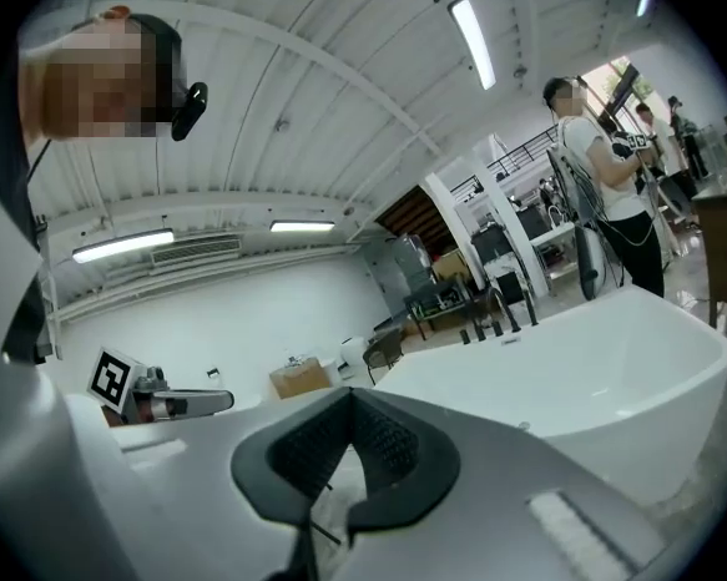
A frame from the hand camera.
Which is nearer to us in this shot, the spot at pixel [341, 221] or the spot at pixel [222, 243]? The spot at pixel [222, 243]
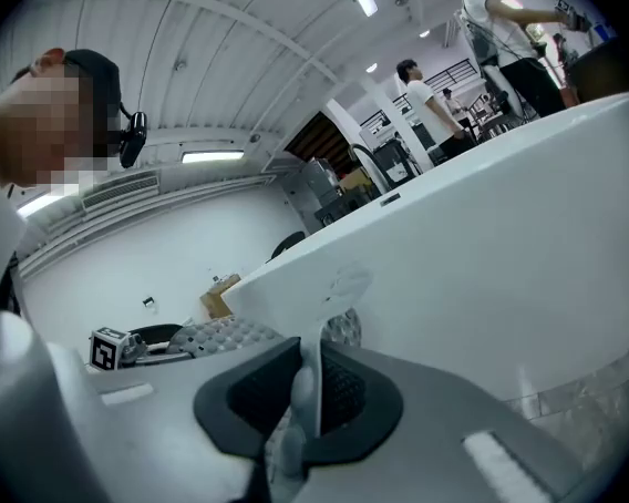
Which is nearer to us in this shot, the spot at pixel [228, 156] or the spot at pixel [388, 196]? The spot at pixel [388, 196]
